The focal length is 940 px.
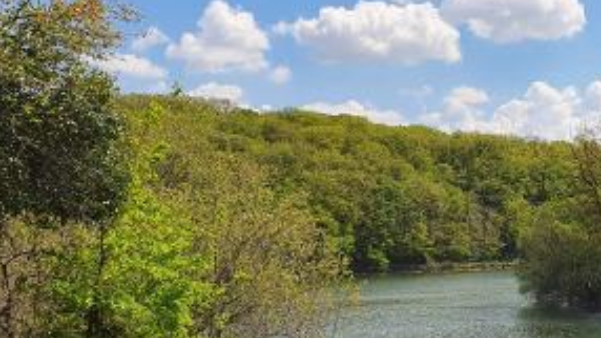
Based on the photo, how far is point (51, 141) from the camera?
1363 centimetres

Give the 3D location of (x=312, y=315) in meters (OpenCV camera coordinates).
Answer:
(0.28, 3.39, 21.77)

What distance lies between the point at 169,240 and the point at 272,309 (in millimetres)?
5466

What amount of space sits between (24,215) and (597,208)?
5010 cm

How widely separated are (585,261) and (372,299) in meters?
20.4

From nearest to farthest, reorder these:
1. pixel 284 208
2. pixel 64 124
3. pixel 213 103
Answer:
pixel 64 124 < pixel 284 208 < pixel 213 103

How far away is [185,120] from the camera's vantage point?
4301 centimetres

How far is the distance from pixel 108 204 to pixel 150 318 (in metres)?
1.95

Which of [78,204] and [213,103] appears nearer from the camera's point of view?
[78,204]

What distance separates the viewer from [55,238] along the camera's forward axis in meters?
18.2

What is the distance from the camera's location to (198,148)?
39.4 m

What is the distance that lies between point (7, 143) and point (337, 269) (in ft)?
44.3

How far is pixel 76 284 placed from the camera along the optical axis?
15489mm

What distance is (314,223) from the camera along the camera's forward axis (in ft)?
91.5

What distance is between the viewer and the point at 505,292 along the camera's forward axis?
76091 millimetres

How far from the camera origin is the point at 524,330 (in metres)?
47.6

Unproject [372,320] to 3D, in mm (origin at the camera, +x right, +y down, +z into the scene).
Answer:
(4261, 8869, 54900)

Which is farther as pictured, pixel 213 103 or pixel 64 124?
pixel 213 103

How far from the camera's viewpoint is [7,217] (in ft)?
48.7

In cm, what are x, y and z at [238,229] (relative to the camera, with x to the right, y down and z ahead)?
(-144, 146, 2286)

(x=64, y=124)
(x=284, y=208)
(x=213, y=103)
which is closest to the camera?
(x=64, y=124)

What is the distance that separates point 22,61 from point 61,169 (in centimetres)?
179
